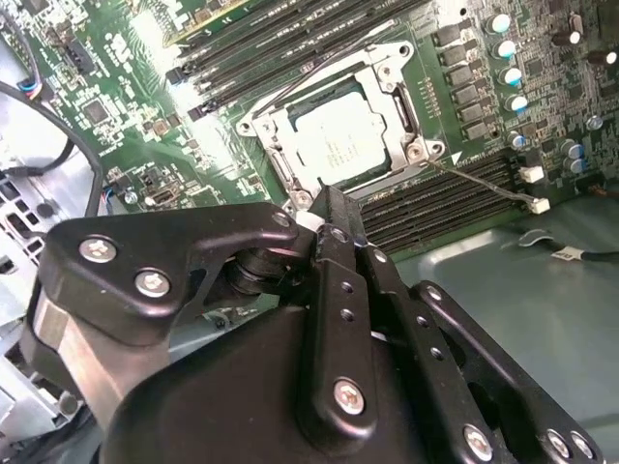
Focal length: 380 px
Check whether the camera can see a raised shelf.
No.
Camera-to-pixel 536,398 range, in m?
0.093 meters.
